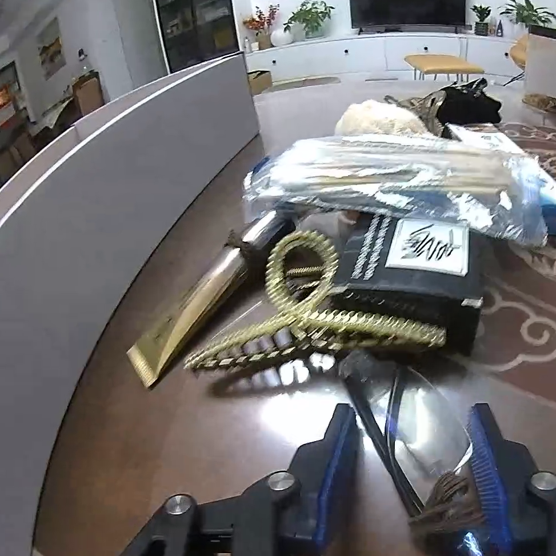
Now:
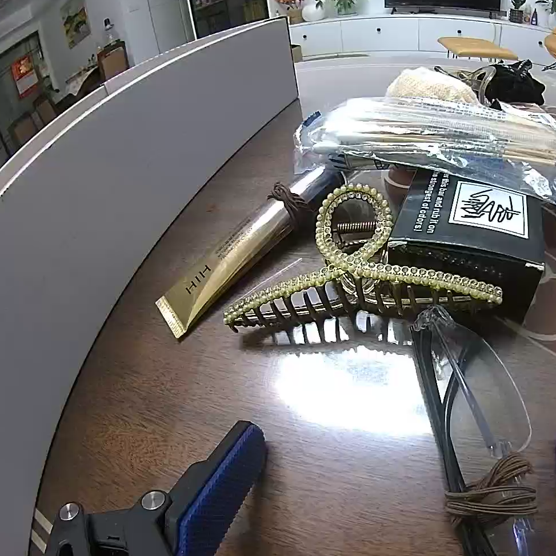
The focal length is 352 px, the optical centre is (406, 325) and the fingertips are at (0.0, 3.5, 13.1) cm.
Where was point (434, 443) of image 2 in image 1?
[388, 475]
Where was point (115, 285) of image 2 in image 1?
[88, 338]
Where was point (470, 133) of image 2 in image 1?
[409, 169]
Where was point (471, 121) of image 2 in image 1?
[411, 156]
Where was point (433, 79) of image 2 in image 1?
[378, 113]
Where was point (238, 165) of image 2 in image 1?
[200, 210]
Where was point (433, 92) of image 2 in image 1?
[378, 127]
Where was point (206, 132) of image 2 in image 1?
[169, 178]
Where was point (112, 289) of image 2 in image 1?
[86, 342]
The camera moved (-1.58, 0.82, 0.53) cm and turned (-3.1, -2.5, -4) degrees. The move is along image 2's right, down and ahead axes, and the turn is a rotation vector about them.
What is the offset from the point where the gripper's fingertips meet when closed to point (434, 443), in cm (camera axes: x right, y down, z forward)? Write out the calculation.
Same point in image 1: (388, 475)
Lens distortion: too large to triangulate
Estimated depth ≈ 11.6 cm
Right of the camera = (x - centre x) * depth / focal length = (434 - 406) * 11.6 / 352 = 0.9 cm
Down from the camera = (y - centre y) * depth / focal length = (443 - 325) * 11.6 / 352 = 3.9 cm
From the fingertips = (right, down, depth) - fingertips = (0.9, 3.9, 11.6) - (0.0, 3.5, 13.1) = (0.9, 0.4, -1.5) cm
Between the fingers? yes
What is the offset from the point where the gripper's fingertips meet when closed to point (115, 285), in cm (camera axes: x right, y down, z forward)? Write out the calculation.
Same point in image 1: (88, 338)
Lens distortion: too large to triangulate
Estimated depth ≈ 14.9 cm
Right of the camera ≈ -16.6 cm
Down from the camera ≈ -2.3 cm
From the fingertips = (right, down, depth) - fingertips = (-16.6, -2.3, 14.9) - (0.0, 3.5, 13.1) = (-16.6, -5.8, 1.8) cm
Between the fingers? no
